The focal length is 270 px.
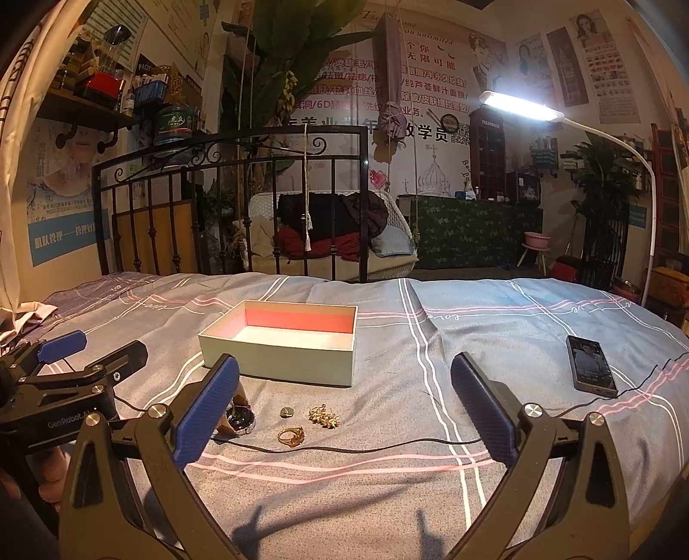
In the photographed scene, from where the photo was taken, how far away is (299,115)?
7.778 feet

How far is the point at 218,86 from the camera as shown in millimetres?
1878

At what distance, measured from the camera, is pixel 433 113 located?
2.528m

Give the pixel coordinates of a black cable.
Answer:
(355, 451)

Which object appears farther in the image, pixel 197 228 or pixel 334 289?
pixel 197 228

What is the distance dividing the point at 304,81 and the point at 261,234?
162.2 cm

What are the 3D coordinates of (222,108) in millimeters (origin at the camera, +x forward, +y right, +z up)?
(2046, -1201, 1696)

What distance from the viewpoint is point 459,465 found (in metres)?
0.155

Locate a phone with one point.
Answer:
[591,365]

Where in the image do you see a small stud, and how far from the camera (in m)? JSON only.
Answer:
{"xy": [287, 412], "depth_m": 0.242}

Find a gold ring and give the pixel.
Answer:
[292, 436]

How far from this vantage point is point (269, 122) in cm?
187.9

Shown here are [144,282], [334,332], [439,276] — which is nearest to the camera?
[334,332]

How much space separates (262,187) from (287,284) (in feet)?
5.853

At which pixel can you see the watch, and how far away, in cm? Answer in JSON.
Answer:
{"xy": [239, 416], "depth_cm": 22.2}

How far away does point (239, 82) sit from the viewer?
1.866m

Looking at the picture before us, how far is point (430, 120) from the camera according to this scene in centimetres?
255.4

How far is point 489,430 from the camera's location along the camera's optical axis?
0.067 metres

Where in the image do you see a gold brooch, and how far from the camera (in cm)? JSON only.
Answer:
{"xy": [324, 417], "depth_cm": 23.5}

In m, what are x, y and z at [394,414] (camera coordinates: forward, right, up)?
(0.236, 0.051, -0.135)

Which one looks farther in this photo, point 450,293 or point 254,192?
point 254,192

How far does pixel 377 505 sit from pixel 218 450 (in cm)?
13.8

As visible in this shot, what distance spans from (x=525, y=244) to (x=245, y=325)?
3028 millimetres
